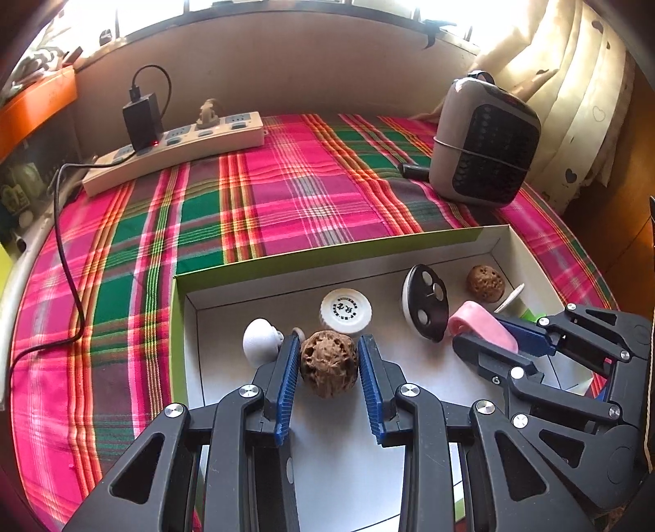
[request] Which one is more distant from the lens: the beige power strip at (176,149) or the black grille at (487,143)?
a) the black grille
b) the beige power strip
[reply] b
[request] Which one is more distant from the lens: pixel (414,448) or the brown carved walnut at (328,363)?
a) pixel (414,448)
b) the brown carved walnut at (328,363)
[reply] b
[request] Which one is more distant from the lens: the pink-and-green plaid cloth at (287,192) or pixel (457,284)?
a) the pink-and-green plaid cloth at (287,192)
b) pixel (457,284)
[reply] a
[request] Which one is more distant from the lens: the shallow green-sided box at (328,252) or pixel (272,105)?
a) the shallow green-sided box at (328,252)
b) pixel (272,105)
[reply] b
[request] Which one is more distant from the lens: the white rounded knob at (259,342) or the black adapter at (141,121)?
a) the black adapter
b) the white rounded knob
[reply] a
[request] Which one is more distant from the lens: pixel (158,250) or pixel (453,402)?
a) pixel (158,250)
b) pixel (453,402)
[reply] a
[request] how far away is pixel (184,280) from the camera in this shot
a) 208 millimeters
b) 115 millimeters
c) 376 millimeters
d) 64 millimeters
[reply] b
